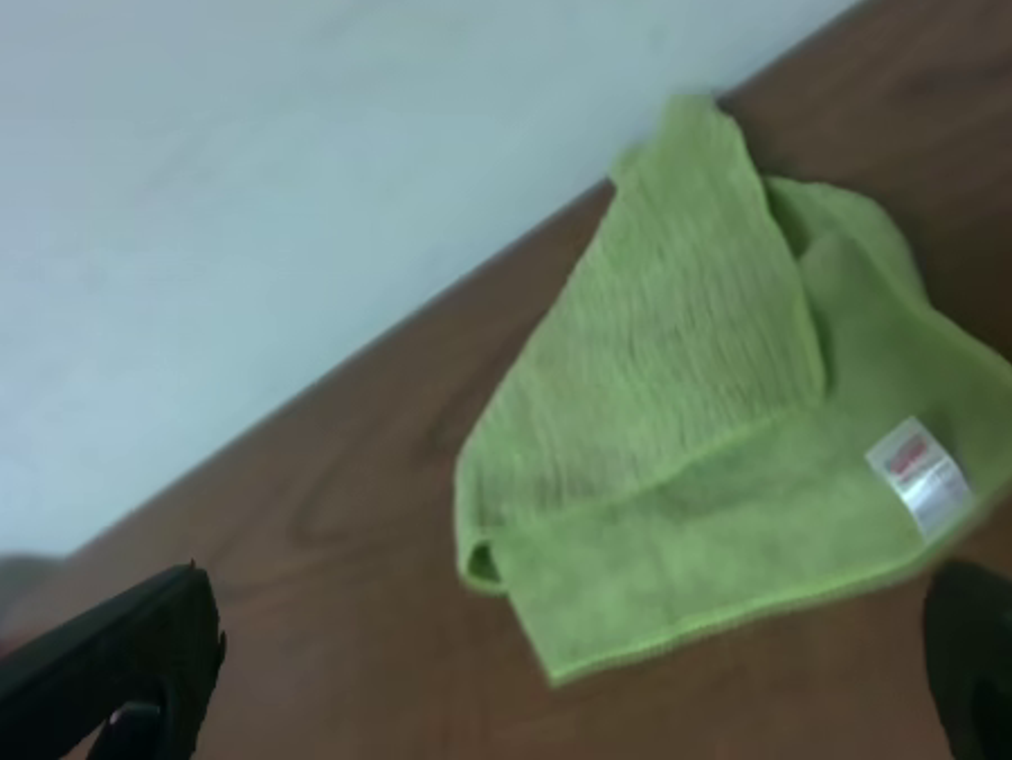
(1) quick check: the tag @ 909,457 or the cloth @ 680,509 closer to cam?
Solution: the tag
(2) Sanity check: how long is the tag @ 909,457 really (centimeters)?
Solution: around 3.4cm
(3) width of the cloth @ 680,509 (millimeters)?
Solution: around 211mm
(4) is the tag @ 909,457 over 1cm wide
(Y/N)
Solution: Y
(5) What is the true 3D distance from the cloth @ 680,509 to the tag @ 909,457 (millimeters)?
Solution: around 86mm
